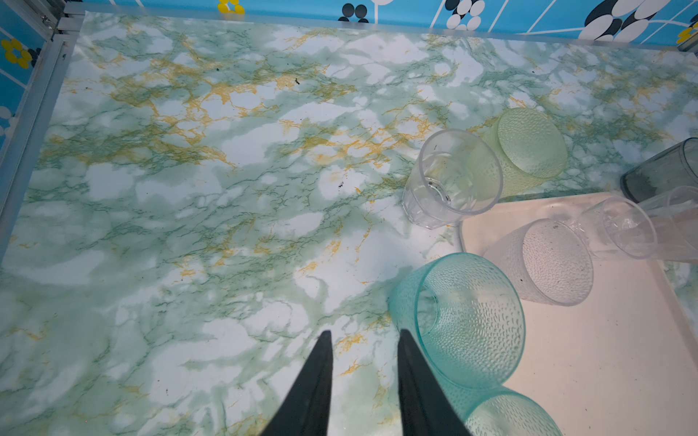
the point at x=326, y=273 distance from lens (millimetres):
268
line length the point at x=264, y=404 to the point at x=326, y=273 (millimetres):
121
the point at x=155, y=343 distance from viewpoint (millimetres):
225
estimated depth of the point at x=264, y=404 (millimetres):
223
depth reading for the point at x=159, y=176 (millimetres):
272
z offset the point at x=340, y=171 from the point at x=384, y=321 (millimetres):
48
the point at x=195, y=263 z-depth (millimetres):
250
